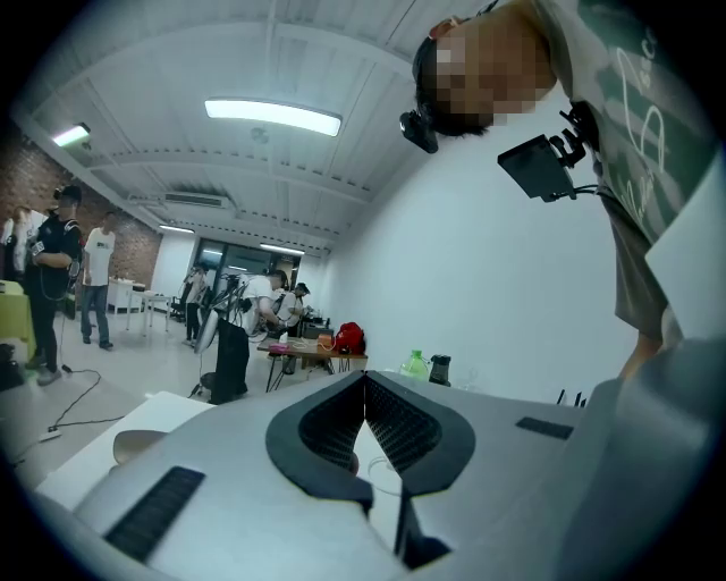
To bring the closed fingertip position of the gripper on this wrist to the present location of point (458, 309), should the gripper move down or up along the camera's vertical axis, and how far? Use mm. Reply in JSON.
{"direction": "down", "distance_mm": 50}

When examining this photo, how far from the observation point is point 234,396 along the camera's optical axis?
1387 millimetres

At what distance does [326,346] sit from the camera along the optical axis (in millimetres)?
1687

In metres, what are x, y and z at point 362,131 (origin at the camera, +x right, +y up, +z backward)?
(0.005, 1.622, -1.408)

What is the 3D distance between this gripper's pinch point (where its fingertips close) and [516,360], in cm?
70.0

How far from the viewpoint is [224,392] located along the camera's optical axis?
1.24 meters

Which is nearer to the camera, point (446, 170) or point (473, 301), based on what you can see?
point (473, 301)

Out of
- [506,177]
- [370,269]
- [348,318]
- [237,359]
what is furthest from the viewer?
[348,318]

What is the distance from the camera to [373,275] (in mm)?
1850

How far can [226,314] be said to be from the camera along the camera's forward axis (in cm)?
126.7

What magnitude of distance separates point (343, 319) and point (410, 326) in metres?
1.59

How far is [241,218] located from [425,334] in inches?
169.04

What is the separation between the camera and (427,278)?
3.470 ft

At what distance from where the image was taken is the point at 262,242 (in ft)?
13.90

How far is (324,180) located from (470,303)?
2.37 m

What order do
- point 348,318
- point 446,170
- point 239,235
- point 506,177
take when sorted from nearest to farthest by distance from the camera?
point 506,177 < point 446,170 < point 348,318 < point 239,235

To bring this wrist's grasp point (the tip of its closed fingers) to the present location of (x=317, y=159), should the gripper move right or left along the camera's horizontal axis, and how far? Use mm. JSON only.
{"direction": "left", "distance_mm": 576}

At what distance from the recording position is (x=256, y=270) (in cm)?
427.4

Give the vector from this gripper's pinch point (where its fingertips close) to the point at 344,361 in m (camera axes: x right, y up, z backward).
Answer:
(-0.218, -0.819, -1.848)

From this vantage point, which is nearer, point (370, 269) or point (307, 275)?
point (370, 269)

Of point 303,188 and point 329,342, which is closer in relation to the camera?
point 329,342

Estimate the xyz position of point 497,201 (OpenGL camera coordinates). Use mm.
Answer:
(645, 415, -644)

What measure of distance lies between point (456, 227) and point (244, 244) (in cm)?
499.5

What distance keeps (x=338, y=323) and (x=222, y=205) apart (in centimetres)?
299.6

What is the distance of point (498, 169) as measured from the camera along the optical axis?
630 millimetres

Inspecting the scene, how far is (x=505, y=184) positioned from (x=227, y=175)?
349.0 centimetres

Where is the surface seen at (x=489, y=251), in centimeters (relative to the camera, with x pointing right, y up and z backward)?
(58.4, 17.0, -67.6)
